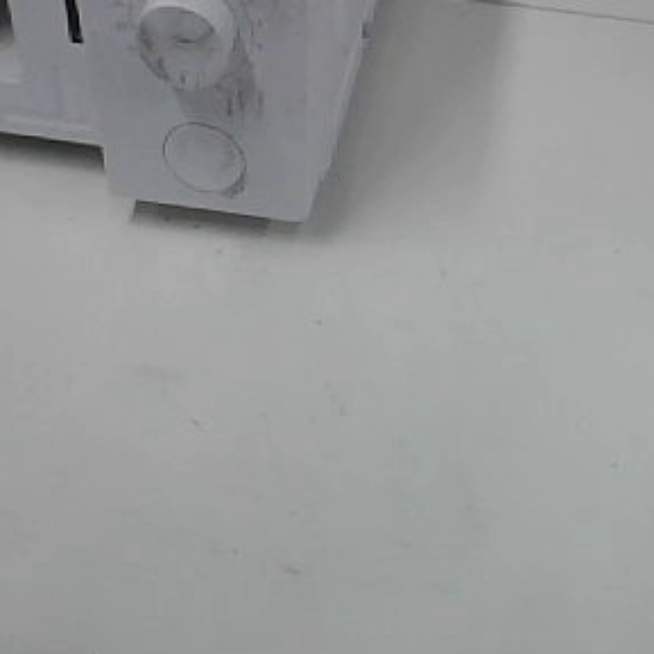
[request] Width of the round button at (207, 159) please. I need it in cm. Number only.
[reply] 3.5
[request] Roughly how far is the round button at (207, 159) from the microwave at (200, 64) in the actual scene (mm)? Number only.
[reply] 60
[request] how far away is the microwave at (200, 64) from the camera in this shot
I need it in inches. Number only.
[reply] 17.4
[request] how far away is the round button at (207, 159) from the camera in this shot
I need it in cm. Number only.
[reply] 49.6
